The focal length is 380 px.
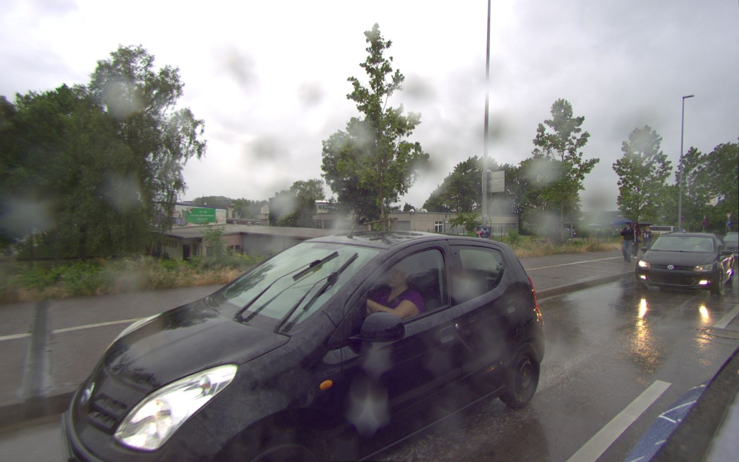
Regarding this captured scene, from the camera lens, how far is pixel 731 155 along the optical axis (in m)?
54.1

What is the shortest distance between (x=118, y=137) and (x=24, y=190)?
40.1 feet

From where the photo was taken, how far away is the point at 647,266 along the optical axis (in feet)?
31.1

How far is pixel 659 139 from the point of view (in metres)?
28.0

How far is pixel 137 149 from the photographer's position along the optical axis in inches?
1111

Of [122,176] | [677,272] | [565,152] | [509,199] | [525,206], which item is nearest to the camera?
[677,272]

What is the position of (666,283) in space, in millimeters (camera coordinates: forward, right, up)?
(9199, 7277, -1313)

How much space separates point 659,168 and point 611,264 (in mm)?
20325

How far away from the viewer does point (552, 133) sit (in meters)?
22.1

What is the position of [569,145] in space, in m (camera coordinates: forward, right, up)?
(20.42, 10.97, 4.16)

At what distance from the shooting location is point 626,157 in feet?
94.5

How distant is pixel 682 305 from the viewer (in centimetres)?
729

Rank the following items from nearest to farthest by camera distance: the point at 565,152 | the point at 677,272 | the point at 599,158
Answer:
the point at 677,272, the point at 599,158, the point at 565,152

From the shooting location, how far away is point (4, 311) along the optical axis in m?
5.58

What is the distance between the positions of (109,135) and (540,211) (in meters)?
67.0

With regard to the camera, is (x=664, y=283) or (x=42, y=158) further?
(x=42, y=158)

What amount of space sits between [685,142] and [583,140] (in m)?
19.1

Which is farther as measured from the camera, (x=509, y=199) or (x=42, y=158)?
(x=509, y=199)

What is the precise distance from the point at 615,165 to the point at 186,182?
35.0 metres

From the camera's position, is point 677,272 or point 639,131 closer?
point 677,272

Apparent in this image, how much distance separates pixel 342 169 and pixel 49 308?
328 inches

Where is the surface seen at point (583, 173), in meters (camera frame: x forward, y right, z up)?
(20.95, 12.00, 2.83)

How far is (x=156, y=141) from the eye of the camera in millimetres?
28946
